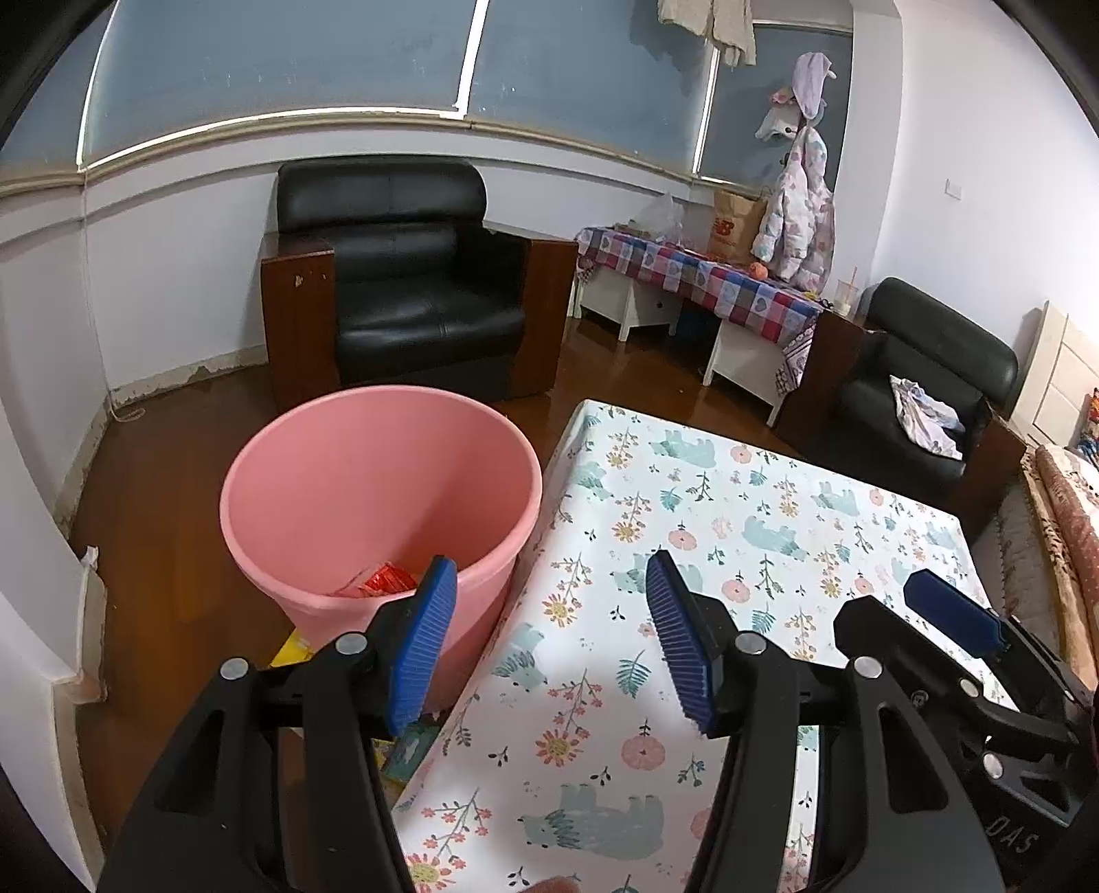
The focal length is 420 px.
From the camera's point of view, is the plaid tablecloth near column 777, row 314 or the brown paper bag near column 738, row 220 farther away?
My answer is the brown paper bag.

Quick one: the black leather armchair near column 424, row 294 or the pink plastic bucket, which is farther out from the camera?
The black leather armchair is the farther one.

